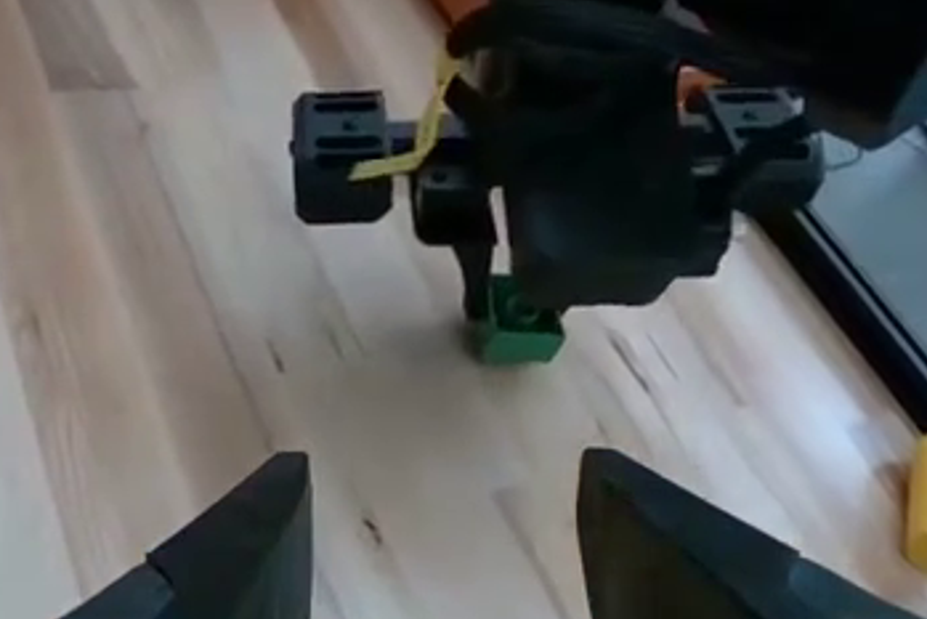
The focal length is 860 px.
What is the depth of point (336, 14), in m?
0.481
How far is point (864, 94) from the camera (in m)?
0.194
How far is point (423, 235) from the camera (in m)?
0.309
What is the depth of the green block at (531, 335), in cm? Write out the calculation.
Physical span ≈ 3.4 cm
Edge pixels: (487, 315), (560, 348)
Span in pixels = √((560 − 487)² + (348 − 315)²) = 80 px
Depth = focal length × physical span / span in pixels = 860 × 3.4 / 80 = 36.5 cm
